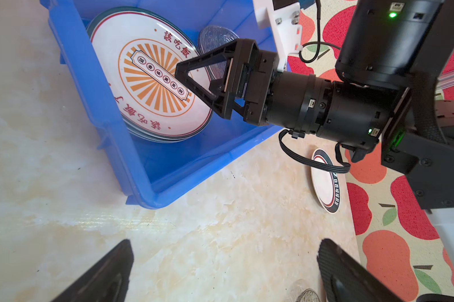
### Estimate the distance between the fingertips and the sunburst plate @ (146, 89). Use mm. Format: JSON
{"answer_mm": 225}

